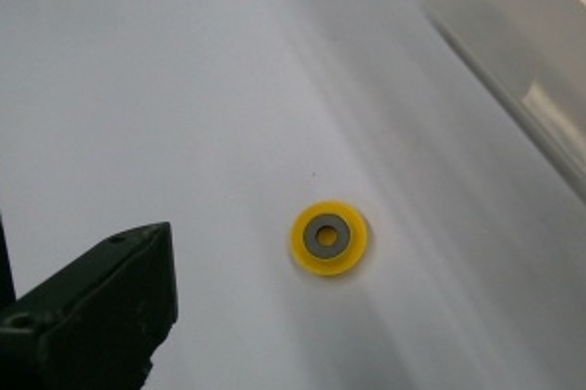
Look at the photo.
The span of the small yellow wheel from edge to edge is 1 inch.
As far as I can tell, the small yellow wheel is 7 inches from the camera.
